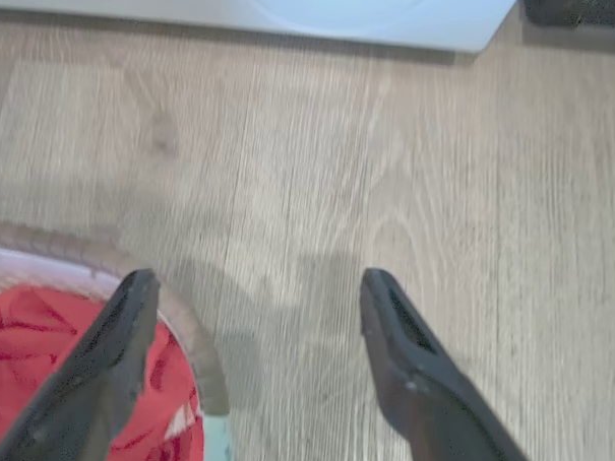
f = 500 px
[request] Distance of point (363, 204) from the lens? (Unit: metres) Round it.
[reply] around 0.36 metres
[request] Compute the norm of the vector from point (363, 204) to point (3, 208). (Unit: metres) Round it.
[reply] around 0.25 metres
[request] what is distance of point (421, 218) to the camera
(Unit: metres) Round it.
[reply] around 0.36 metres
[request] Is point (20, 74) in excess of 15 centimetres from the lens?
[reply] yes
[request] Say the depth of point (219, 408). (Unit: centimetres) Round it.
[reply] around 18 centimetres
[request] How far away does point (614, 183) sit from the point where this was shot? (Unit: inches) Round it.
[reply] around 15 inches
